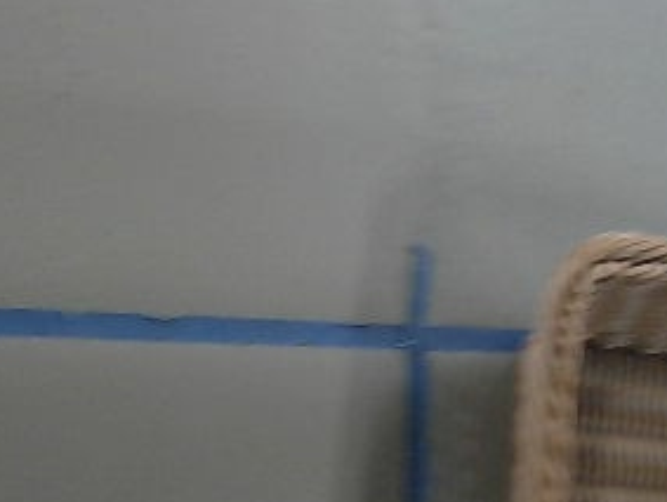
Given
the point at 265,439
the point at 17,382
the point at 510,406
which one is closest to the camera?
the point at 17,382

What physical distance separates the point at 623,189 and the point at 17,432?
26.8 cm

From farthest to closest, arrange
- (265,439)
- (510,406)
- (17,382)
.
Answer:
(510,406) > (265,439) > (17,382)

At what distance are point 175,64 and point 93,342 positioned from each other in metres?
0.107

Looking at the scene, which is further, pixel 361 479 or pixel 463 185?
pixel 463 185

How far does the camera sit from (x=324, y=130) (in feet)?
1.397

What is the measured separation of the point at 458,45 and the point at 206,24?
107 millimetres

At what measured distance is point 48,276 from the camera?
381mm

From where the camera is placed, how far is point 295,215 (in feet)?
1.365

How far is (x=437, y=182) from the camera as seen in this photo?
17.35 inches

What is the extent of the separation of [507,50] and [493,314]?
0.113 metres

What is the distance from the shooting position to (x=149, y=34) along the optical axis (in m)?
0.405

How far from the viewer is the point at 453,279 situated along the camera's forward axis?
17.19 inches

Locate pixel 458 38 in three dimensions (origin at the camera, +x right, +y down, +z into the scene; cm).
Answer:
(5.2, -8.8, 45.3)

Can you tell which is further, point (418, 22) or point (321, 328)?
point (418, 22)

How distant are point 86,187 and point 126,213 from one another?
1.7cm

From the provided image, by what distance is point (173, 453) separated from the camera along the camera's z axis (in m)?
0.388

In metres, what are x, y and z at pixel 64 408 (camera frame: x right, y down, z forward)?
(-0.091, 0.054, 0.378)

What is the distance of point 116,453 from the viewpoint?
38.1 cm

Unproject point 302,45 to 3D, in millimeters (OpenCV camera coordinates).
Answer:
(-12, -80, 427)

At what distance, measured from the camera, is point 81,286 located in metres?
0.385

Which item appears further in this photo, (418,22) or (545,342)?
(418,22)

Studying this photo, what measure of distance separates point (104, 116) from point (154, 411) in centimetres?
10.7
